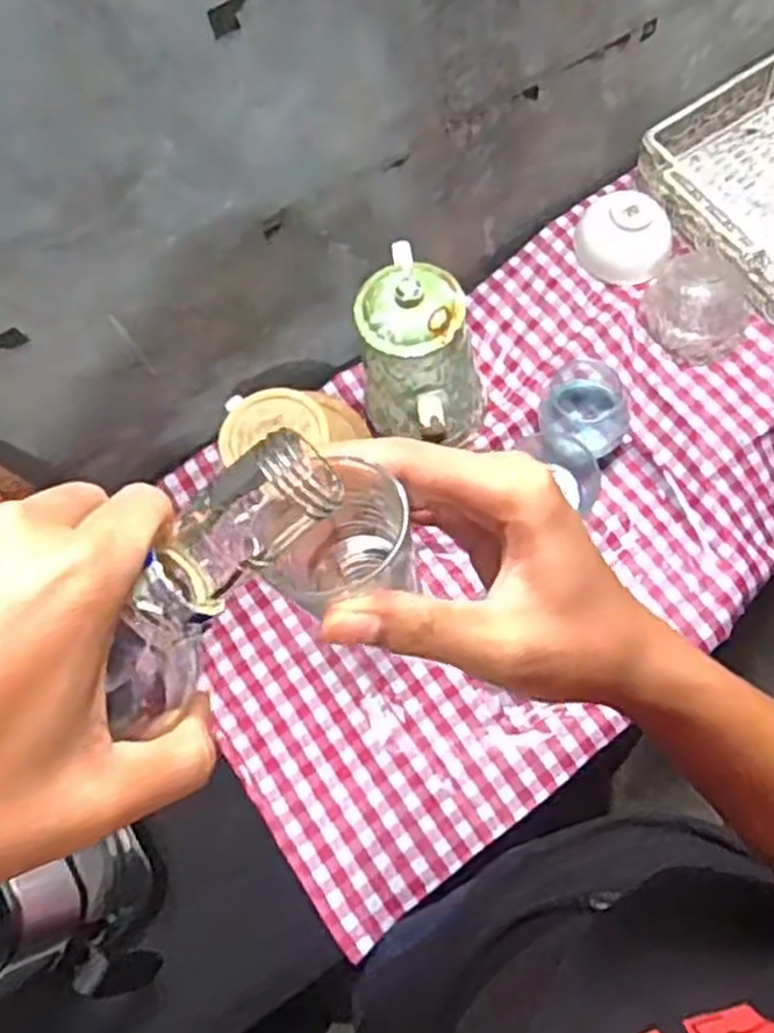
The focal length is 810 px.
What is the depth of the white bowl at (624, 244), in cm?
90.3
